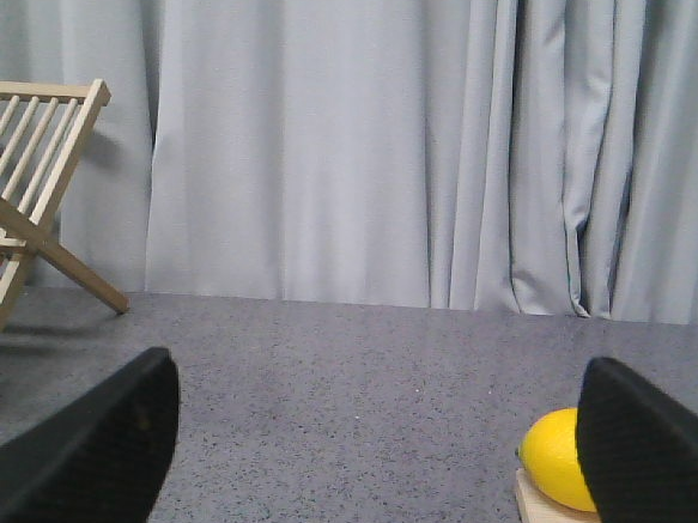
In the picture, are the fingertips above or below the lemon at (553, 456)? The fingertips appear above the lemon at (553, 456) in the picture.
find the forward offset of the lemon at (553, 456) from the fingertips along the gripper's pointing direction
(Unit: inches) 8.6 in or so.
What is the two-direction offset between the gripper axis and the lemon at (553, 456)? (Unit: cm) It's 11.7 cm to the right and 21.1 cm down in the gripper's frame.
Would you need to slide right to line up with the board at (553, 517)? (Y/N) Y
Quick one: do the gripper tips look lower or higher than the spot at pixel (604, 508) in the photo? In the photo, the gripper tips appear higher than the spot at pixel (604, 508).
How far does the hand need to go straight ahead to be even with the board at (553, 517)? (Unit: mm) 210 mm ahead.
